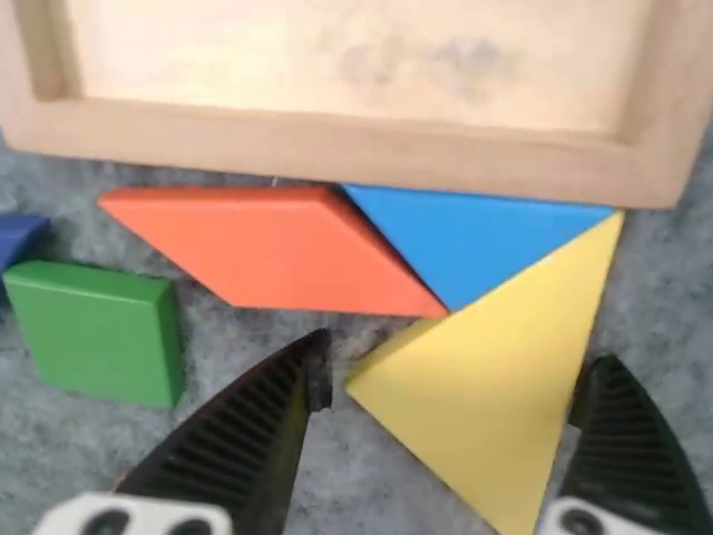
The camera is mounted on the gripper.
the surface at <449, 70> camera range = 3.4 inches
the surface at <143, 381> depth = 4.9 inches
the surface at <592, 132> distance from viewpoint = 3.4 inches
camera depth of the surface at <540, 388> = 4.3 inches
